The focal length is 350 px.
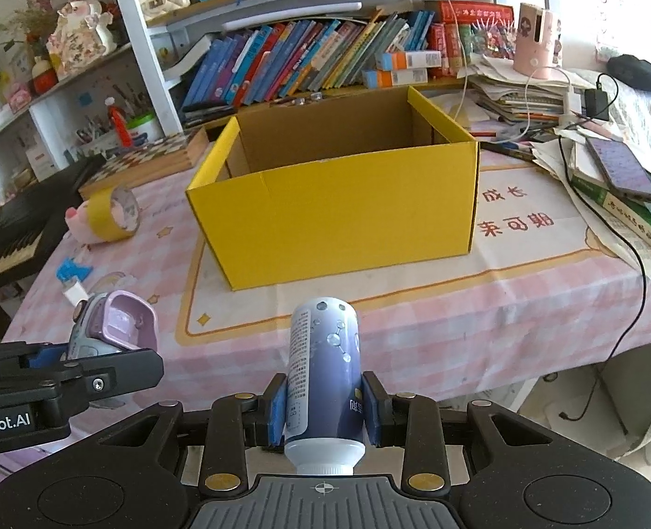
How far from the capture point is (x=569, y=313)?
0.29m

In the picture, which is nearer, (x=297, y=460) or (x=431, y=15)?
(x=297, y=460)

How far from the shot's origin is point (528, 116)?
0.52 meters

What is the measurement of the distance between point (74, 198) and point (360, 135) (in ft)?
2.09

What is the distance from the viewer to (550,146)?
447 millimetres

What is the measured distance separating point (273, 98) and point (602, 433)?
1312 millimetres

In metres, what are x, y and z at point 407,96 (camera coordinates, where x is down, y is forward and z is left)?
(-0.225, 0.416, -0.107)

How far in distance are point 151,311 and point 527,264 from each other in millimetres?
323

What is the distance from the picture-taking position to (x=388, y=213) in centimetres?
29.0

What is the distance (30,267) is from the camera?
1.755 feet

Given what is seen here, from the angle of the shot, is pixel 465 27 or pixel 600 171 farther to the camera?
pixel 465 27

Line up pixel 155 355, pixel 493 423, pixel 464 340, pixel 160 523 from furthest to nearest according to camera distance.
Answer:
1. pixel 464 340
2. pixel 155 355
3. pixel 493 423
4. pixel 160 523

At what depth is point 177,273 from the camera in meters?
0.39

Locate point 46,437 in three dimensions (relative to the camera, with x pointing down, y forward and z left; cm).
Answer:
(5.4, 7.6, 9.3)

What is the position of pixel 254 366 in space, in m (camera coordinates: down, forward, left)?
(0.090, 0.296, 0.063)

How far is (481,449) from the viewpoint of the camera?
2.47 inches

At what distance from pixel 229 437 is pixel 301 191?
8.85 inches

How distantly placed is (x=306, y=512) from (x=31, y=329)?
534mm

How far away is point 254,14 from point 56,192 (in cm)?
66.2

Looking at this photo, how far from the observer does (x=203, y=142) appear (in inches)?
27.78

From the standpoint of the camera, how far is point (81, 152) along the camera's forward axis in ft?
2.81

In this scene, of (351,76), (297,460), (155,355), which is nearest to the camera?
(297,460)

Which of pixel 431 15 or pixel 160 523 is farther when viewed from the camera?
pixel 431 15
